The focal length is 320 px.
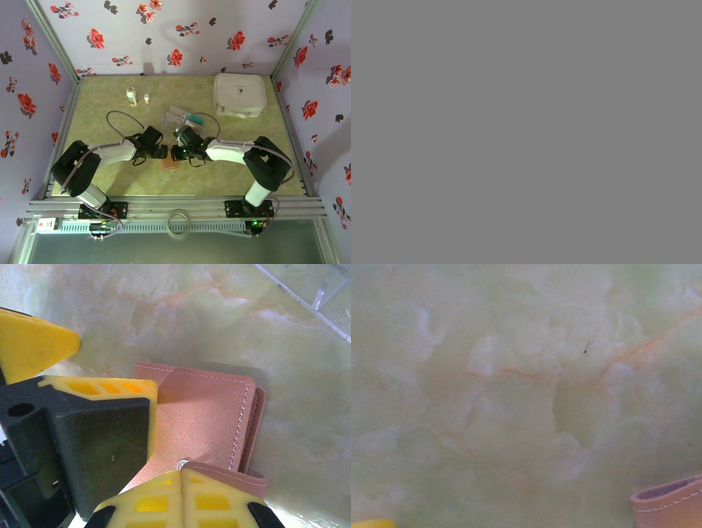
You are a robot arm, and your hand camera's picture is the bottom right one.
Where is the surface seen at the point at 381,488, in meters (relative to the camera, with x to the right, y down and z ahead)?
(-0.042, 0.026, 0.094)

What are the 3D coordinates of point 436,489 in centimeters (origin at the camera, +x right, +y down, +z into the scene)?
(-2.6, 2.7, 9.5)

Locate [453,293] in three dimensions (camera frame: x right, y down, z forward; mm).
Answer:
(-21, -29, 96)

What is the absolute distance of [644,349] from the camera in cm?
9.8

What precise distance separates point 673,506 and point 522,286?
7.7 cm

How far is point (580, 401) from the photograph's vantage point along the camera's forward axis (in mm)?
97

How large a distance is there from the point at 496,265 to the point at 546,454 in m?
0.057

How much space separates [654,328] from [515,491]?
0.065 meters

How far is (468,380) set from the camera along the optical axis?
0.314ft

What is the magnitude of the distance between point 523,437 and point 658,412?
0.138 feet

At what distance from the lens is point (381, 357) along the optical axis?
9.5 cm

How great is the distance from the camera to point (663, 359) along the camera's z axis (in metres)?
0.098

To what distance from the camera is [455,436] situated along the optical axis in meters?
0.095

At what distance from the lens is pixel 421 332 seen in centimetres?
9.6

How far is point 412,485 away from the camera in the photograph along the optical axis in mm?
95

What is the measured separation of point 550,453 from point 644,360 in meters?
0.040

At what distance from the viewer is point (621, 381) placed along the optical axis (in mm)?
97
